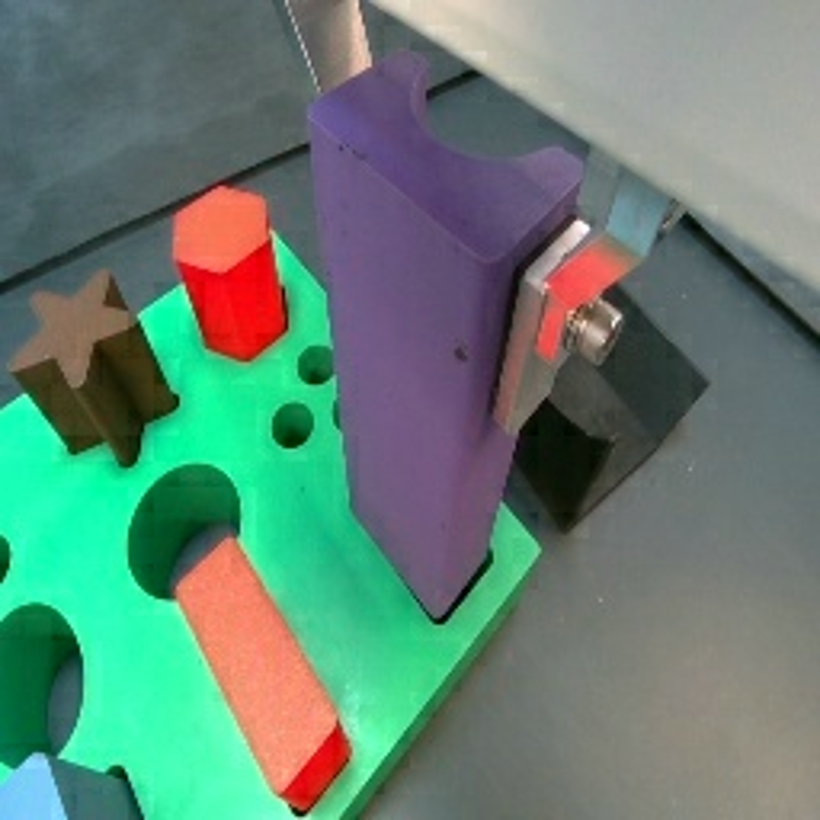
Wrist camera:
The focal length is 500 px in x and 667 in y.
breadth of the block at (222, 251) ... 4.5 cm
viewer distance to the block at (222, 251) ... 24.1 cm
